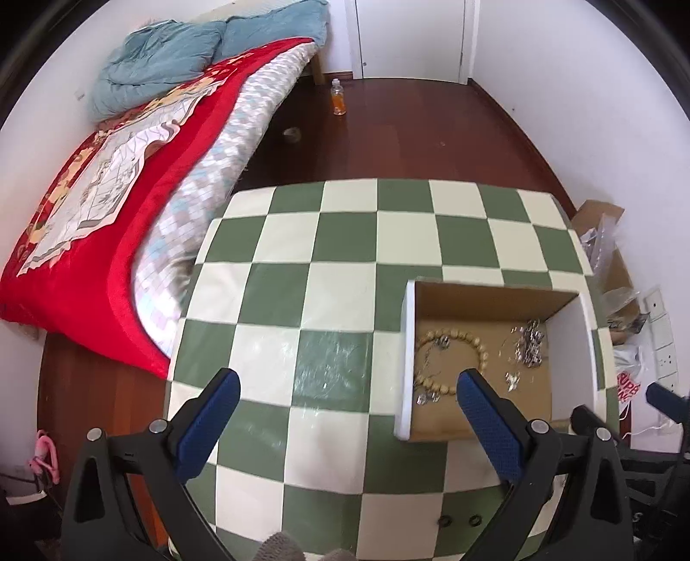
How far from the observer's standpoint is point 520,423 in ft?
0.213

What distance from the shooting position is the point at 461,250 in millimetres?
300

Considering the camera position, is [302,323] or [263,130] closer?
[302,323]

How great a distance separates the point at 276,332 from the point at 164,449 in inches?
8.78

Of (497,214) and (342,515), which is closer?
(342,515)

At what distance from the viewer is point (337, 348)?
0.262 meters

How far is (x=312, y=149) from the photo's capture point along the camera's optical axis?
1.158 metres

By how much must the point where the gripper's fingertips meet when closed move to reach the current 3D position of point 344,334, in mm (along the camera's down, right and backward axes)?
(7, -3, -137)

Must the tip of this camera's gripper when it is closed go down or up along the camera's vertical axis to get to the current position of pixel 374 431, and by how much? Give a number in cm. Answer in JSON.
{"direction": "down", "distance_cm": 9.4}

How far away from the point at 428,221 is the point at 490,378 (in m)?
0.205

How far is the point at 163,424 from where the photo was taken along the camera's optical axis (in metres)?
0.062

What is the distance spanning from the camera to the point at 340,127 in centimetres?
124.3

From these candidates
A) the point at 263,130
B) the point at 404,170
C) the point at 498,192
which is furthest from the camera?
the point at 404,170

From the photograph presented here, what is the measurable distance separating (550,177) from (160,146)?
1.530 meters

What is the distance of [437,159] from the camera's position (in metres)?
1.061

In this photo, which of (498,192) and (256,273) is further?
(498,192)

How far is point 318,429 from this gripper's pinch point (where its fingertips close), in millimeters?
138

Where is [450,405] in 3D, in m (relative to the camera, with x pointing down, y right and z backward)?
(0.108, 0.098, -0.224)

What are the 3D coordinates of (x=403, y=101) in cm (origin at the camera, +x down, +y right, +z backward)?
(-125.0, 36.4, -137.4)

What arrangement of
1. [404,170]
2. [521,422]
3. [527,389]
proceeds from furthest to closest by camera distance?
[404,170]
[527,389]
[521,422]

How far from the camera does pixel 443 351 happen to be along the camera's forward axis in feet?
0.813

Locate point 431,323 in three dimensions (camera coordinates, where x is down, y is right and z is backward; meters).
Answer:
(0.031, 0.086, -0.260)

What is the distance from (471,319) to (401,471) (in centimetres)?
16.7

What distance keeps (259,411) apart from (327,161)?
1121mm

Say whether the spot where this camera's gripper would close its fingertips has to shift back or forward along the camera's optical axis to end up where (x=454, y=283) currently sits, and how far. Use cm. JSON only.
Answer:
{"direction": "forward", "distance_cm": 7.1}

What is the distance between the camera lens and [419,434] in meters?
0.215

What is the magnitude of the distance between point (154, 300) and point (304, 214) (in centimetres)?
25.0
